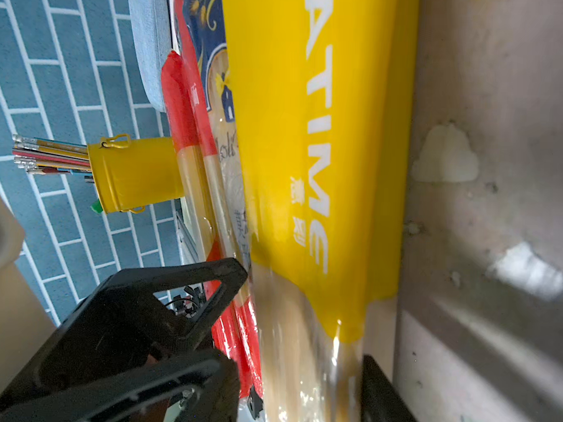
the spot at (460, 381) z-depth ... 3.7 in
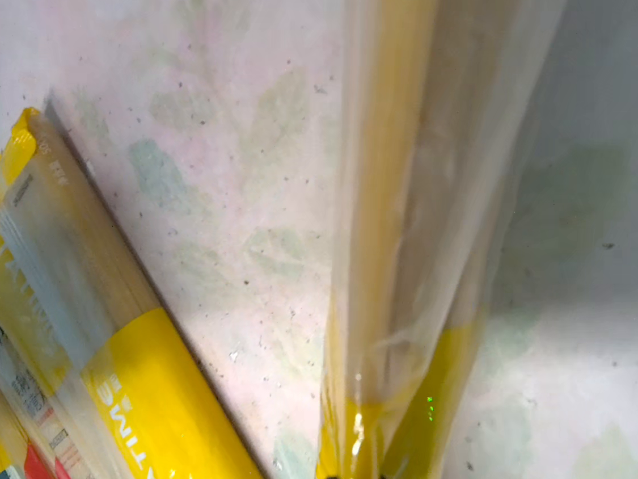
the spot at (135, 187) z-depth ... 8.9 in
